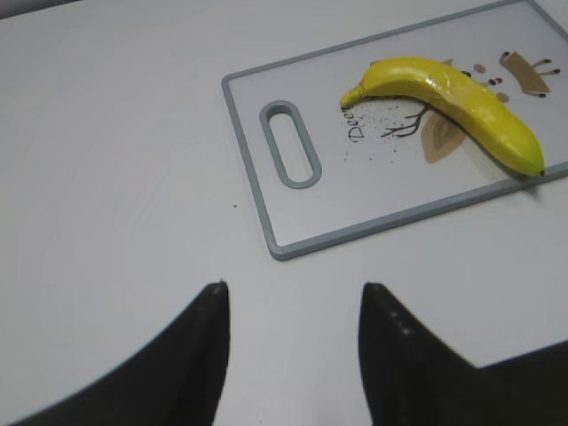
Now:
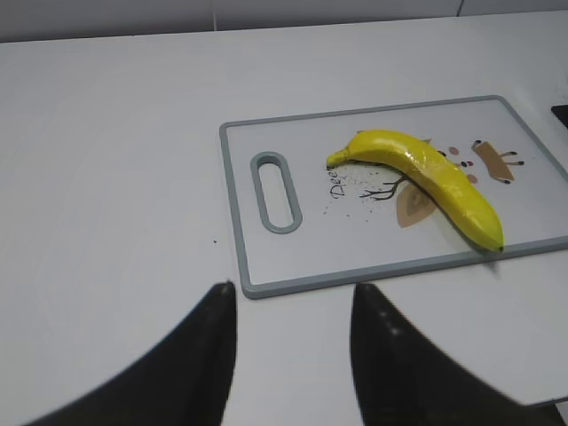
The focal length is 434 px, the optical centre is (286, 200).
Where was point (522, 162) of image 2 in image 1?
[558, 70]
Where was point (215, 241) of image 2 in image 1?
[234, 206]
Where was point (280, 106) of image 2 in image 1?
[283, 48]
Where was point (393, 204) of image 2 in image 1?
[418, 139]
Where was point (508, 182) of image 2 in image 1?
[543, 95]
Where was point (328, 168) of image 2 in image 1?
[343, 109]
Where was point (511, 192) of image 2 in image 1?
[548, 106]
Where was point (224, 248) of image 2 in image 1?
[244, 211]
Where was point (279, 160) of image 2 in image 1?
[289, 108]
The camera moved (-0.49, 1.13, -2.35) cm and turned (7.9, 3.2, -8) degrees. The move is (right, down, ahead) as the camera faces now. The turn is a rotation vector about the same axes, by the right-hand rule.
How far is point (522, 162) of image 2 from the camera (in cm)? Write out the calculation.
In image 1: (558, 70)
Lens distortion: small
Corrected for the turn = (558, 70) rotated by (-7.9, -3.2, 8) degrees = (530, 171)
Disparity in y = 171 - 162 = 9 px, too small to triangulate
Depth ≈ 46.8 cm
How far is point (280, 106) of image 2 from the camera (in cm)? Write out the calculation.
In image 1: (283, 48)
Lens distortion: small
Corrected for the turn = (283, 48) rotated by (-7.9, -3.2, 8) degrees = (276, 112)
Disparity in y = 112 - 106 = 6 px, too small to triangulate
Depth ≈ 53.1 cm
